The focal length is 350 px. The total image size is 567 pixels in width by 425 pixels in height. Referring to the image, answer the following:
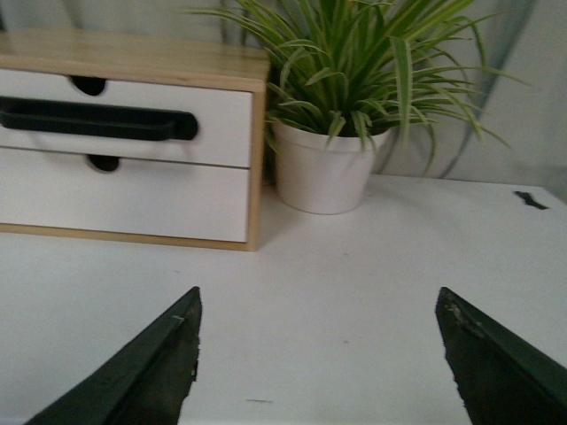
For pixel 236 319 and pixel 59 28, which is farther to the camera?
pixel 59 28

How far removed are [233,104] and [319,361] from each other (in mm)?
263

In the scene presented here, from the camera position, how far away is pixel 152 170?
0.392 meters

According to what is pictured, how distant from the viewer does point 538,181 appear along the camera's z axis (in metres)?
0.693

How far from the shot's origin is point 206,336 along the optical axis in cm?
34.1

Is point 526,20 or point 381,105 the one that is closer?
point 381,105

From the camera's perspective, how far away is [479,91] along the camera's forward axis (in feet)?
1.895

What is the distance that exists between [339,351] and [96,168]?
328 mm

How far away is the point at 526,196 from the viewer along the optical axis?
667 mm

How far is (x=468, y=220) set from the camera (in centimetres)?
57.0

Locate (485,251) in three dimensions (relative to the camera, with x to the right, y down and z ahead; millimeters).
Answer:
(291, 51, 504)

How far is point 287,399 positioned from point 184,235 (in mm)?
233

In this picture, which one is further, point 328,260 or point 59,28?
point 59,28

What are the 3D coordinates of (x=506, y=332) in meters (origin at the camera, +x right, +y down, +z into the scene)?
(0.050, 0.026, 0.079)

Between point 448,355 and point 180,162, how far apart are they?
0.348 meters

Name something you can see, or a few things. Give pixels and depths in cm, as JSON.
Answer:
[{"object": "drawer", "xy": [133, 120], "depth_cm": 34.4}]

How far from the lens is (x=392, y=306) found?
1.305 feet

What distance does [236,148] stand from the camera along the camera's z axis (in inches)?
14.82
